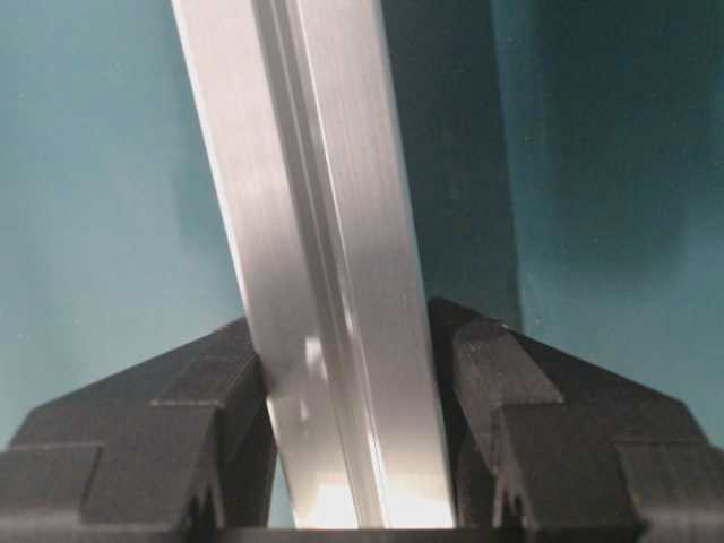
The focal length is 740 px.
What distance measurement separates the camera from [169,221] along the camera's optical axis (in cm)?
17.4

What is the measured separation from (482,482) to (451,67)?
0.286ft

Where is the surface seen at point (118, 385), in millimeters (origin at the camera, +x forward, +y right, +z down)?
(99, -32, 14)

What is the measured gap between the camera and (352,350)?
0.421ft

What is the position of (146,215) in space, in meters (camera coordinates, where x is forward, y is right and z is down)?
(0.174, -0.050, -0.016)

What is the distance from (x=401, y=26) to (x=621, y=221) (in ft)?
0.220

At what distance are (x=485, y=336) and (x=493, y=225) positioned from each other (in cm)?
5.5

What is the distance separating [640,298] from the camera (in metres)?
0.176

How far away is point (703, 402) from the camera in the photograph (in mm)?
185

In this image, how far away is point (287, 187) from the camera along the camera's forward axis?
11.7cm

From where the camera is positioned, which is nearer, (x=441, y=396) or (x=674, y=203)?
(x=441, y=396)

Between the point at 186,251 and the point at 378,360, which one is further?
the point at 186,251

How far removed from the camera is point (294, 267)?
12.1cm

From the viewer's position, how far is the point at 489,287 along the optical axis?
0.175 meters

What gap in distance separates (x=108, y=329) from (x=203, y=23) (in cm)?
10.0

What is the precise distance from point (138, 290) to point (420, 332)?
0.087 meters

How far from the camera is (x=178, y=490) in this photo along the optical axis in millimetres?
82

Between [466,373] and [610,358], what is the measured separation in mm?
82

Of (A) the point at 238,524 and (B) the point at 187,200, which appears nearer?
(A) the point at 238,524

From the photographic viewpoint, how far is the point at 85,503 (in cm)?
7.9

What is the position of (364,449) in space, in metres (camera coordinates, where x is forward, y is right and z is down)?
(0.135, 0.001, 0.031)
